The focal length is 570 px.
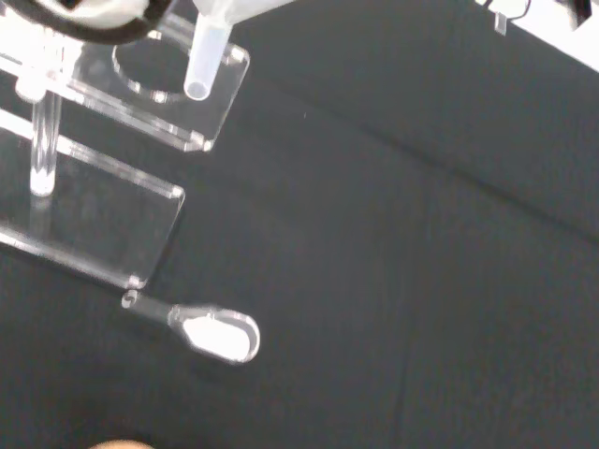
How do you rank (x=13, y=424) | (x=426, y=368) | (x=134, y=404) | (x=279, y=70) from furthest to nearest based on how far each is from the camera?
1. (x=279, y=70)
2. (x=426, y=368)
3. (x=134, y=404)
4. (x=13, y=424)

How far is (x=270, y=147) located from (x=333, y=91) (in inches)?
4.72

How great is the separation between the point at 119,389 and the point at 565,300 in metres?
0.464

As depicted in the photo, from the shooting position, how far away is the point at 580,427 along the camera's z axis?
54.8 cm

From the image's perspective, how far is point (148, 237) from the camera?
45.7cm

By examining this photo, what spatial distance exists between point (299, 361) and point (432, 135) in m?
0.324

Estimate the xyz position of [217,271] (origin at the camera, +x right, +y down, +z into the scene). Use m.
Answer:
(-0.069, 0.038, 0.468)

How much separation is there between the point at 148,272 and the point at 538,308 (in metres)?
0.397

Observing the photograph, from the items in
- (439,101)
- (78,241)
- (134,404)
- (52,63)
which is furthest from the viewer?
(439,101)

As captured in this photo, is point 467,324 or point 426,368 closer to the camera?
point 426,368

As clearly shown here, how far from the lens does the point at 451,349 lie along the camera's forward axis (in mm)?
528

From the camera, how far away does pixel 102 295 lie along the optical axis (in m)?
0.422

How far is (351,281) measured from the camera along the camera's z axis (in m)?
0.517

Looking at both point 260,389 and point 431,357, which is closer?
point 260,389

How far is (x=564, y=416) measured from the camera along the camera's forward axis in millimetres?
545

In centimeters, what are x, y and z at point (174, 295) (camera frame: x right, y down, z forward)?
(-9.9, 5.4, 44.4)

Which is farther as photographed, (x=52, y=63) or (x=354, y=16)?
(x=354, y=16)

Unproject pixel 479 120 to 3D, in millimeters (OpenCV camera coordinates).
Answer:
(216, -129, 700)

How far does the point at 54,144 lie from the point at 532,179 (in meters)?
0.533

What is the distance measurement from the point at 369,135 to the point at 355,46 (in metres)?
0.126

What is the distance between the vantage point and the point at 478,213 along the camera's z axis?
2.049ft

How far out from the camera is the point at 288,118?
1.890ft

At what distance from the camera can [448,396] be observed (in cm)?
50.4
